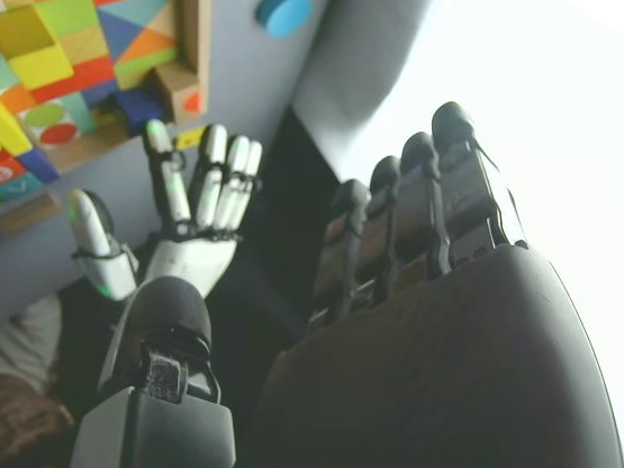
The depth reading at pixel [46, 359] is 72.0cm.
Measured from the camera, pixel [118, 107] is 36.3cm away.
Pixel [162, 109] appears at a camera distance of 37.8cm.
